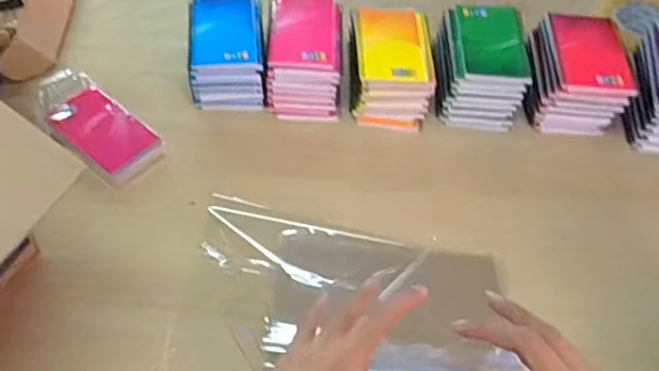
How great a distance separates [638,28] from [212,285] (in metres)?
0.77

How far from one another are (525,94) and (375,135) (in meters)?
0.23

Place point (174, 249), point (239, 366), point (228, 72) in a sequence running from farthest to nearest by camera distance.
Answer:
point (228, 72)
point (174, 249)
point (239, 366)

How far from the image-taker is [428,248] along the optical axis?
0.77m

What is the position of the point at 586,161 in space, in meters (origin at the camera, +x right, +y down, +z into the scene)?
(0.344, -0.033, 0.899)

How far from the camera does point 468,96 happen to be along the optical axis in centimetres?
86.4

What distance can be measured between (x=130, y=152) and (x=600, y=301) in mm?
620

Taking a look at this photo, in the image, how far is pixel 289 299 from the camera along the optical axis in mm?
713

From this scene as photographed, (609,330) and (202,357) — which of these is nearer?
(202,357)

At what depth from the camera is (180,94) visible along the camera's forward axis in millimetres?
878

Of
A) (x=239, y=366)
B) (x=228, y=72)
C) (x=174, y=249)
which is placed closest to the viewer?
(x=239, y=366)

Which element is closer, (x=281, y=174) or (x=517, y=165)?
(x=281, y=174)

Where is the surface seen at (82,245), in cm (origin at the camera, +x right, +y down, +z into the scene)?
(-30.0, 7.2, 71.8)

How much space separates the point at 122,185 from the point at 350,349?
46.2cm

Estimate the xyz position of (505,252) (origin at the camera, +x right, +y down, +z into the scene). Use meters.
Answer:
(0.213, 0.084, 0.809)

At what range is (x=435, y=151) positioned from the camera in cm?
85.8

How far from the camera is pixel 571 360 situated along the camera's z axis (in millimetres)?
457

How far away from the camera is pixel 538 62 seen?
0.90 meters

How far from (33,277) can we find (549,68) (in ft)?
2.31

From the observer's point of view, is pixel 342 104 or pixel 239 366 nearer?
pixel 239 366

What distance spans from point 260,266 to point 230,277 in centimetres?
3.8

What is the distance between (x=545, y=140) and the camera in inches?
35.58

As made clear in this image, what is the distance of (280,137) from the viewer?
0.82 meters
